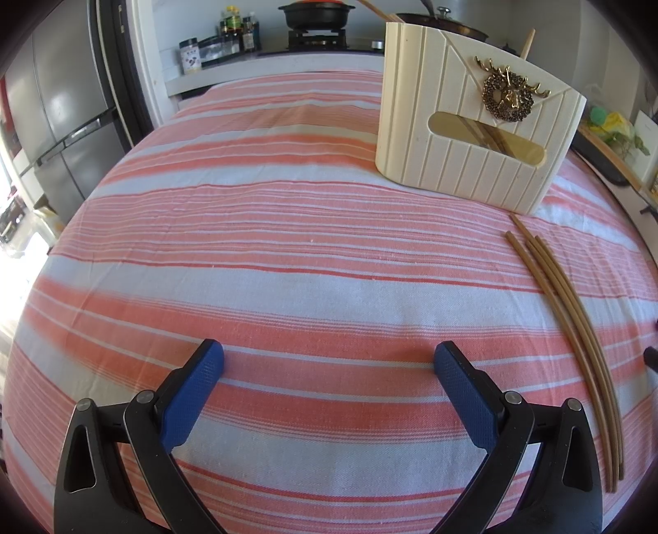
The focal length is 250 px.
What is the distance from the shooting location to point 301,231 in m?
0.154

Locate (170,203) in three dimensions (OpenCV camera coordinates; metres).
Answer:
(-0.130, -0.057, 0.177)

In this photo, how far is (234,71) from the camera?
45.4cm

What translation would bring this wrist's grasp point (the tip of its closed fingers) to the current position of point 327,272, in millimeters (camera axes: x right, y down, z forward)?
(1, -34, 5)

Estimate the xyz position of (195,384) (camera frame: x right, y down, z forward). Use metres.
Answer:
(-0.049, 0.042, 0.079)

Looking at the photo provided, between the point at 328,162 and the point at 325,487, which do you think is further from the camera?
the point at 328,162

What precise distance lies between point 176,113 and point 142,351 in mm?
457

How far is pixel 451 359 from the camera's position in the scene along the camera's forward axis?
0.291 ft

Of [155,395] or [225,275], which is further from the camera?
[225,275]

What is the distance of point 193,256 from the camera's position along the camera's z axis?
143 mm

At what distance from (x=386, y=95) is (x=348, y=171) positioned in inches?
2.75

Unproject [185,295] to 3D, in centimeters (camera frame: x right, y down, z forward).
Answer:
(-7.9, 1.4, 12.7)

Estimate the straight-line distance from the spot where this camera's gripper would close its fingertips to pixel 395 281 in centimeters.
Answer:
4.7

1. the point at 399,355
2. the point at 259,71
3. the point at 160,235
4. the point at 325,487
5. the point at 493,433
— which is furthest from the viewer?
the point at 259,71

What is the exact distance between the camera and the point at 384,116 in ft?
0.515

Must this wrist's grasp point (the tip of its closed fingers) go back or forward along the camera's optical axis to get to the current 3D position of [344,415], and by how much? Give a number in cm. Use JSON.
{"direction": "back", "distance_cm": 3.7}

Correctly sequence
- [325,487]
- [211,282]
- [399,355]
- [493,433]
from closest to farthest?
[493,433]
[325,487]
[399,355]
[211,282]

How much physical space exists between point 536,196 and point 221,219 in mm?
248

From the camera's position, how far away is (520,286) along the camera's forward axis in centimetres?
12.8

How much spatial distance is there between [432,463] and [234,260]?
14.6cm

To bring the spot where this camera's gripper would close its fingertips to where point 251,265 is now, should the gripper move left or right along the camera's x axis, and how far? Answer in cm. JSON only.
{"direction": "left", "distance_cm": 4.2}

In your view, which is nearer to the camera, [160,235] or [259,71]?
[160,235]

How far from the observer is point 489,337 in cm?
11.0

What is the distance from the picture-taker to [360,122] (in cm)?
25.5

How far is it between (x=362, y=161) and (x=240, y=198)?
0.347 feet

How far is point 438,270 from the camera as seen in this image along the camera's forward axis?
13.6cm

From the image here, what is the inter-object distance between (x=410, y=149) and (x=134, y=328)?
21.4 centimetres
